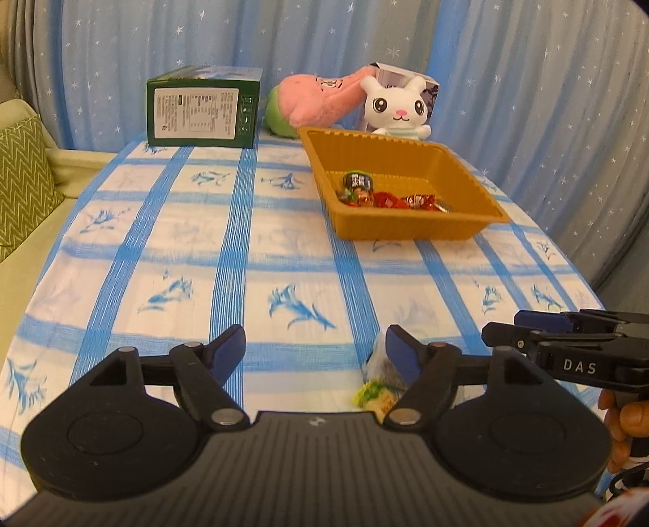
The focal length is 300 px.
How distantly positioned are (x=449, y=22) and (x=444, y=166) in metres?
0.53

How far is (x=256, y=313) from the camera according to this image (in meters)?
0.26

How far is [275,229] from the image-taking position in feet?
1.15

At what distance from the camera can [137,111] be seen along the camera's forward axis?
828mm

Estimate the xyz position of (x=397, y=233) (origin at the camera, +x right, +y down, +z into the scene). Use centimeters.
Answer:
(9.8, -2.8, 35.9)

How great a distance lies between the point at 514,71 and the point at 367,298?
83.9 centimetres

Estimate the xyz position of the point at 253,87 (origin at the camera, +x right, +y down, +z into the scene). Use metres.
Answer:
(-0.106, -0.282, 0.441)

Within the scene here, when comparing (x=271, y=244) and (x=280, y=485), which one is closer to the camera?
(x=280, y=485)

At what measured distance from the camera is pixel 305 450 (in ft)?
0.16

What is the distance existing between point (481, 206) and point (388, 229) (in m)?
0.18

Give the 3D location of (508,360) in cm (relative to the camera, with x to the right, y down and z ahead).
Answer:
(6.0, 3.3, 7.8)

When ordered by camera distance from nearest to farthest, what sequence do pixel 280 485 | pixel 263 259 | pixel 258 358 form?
pixel 280 485 → pixel 258 358 → pixel 263 259

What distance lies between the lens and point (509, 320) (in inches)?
11.83

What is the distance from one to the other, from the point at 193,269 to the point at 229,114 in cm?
31.7

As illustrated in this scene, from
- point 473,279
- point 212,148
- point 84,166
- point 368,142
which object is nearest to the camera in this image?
point 473,279

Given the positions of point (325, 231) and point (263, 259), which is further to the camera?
point (325, 231)

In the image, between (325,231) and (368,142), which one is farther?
(368,142)

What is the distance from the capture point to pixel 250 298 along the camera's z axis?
26.9 cm

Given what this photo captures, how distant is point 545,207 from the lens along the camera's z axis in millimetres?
890

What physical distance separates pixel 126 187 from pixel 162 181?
55 millimetres

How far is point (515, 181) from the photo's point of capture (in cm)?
80.0

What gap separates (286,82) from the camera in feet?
1.79

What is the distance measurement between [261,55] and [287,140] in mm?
375
